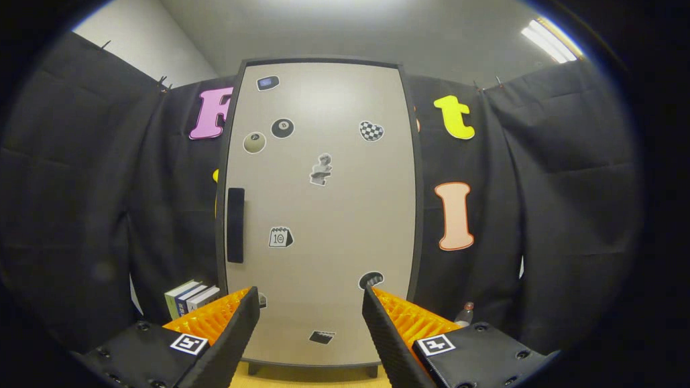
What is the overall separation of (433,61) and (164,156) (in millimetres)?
2178

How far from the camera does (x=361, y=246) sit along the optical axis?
0.374 m

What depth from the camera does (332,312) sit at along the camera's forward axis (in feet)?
1.188

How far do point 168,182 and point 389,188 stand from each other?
2.995 ft

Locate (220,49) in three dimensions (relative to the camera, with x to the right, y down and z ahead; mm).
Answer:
(-1072, -1568, 1347)

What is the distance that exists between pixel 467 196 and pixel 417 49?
170.7 cm

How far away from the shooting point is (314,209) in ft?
1.217

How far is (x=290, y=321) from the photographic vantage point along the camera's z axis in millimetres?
355

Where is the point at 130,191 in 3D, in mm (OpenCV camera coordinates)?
(-986, -32, 655)

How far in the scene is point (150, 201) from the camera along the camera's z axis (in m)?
0.694

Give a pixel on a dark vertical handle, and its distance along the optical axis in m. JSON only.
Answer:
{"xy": [235, 224], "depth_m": 0.346}

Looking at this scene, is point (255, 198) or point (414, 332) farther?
point (255, 198)

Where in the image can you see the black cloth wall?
(84,208)

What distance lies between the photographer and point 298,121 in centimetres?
38.4

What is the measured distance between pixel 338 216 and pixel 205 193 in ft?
2.185

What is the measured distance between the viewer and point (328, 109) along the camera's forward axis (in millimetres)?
393

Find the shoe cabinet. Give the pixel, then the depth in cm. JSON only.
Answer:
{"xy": [318, 215], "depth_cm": 37.1}

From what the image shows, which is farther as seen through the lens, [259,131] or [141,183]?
[141,183]

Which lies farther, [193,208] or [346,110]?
[193,208]

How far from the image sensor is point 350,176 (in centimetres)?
38.3
